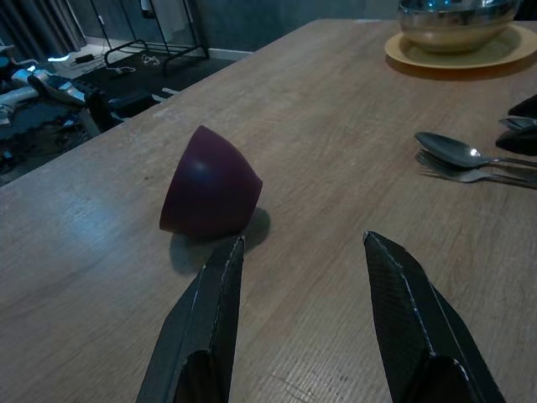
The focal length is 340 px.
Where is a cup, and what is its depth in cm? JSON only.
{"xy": [210, 185], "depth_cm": 22.8}
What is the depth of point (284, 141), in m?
0.364
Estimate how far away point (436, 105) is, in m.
0.367
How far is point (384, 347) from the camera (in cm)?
9.0
